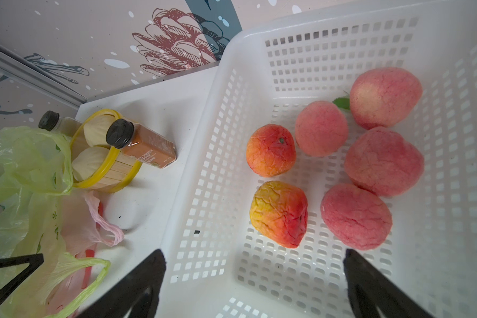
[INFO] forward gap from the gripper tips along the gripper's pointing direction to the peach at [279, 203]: 0.086 meters
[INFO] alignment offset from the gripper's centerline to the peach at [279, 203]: right 0.027 meters; down 0.039 meters
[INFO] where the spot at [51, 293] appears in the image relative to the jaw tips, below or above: below
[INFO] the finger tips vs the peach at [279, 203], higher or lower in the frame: lower
